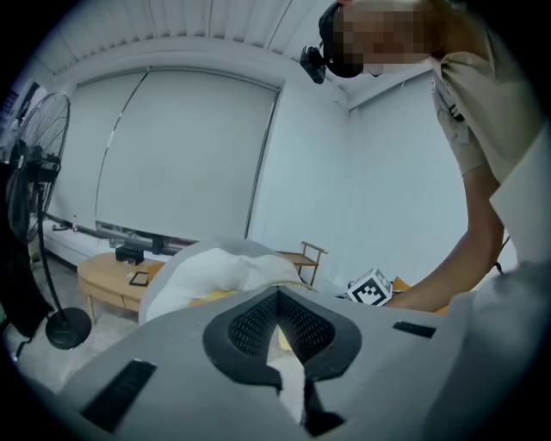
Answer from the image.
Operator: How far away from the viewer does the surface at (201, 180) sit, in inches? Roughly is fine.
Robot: 43
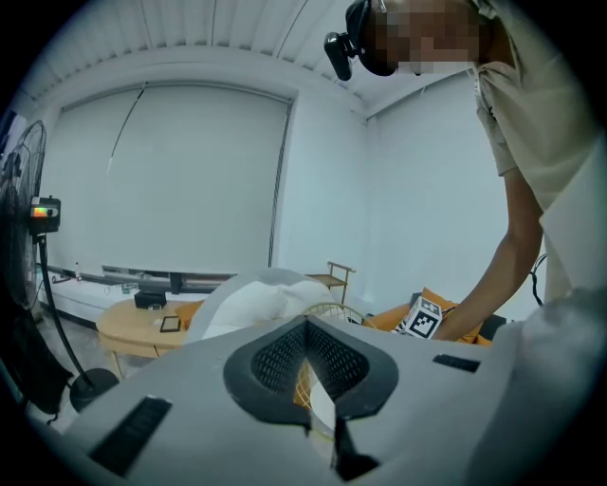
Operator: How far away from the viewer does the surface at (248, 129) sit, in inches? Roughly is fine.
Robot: 44
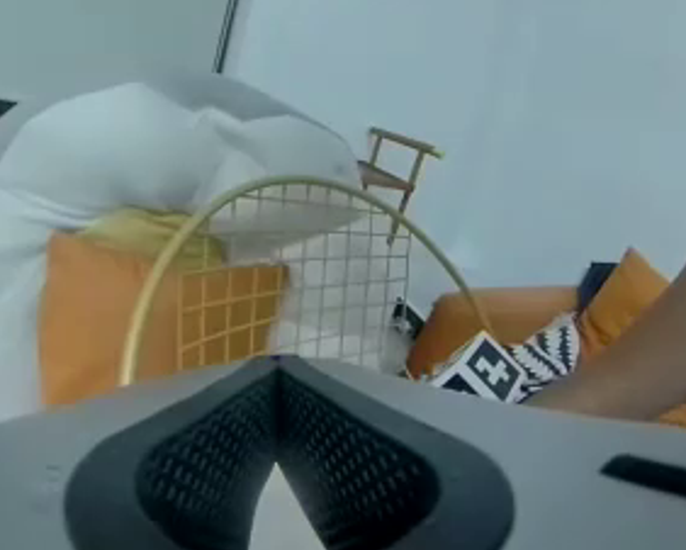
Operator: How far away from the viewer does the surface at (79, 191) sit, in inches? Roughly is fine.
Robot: 16
